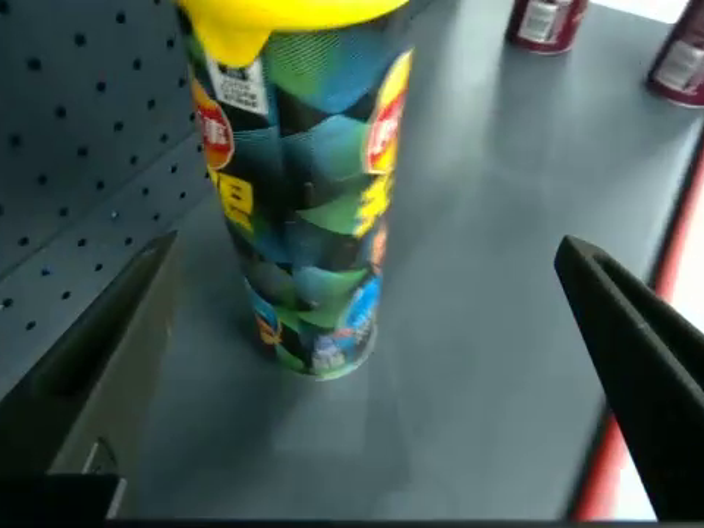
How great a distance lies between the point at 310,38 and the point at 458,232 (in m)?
0.241

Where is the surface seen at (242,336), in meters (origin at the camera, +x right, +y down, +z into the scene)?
(-0.066, 0.044, 0.287)

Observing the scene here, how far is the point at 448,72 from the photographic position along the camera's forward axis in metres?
0.469

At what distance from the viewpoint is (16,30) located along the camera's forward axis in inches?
8.17

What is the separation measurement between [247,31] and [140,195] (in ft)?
0.713

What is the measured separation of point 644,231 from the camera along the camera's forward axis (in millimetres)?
337

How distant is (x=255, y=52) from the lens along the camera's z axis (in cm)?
11.8

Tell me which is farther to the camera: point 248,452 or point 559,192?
point 559,192

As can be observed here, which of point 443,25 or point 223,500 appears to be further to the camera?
point 443,25

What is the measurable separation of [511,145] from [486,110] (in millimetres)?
51

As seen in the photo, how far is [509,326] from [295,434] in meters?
0.141

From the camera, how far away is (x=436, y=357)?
10.96 inches

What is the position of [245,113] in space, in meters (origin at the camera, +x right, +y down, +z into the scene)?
(-0.030, -0.042, 0.135)

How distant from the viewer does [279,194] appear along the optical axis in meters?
0.157

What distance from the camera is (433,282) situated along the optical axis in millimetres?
311

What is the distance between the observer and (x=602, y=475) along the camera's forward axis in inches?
9.39

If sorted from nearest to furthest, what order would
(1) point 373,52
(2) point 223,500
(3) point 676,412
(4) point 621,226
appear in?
1. (3) point 676,412
2. (1) point 373,52
3. (2) point 223,500
4. (4) point 621,226

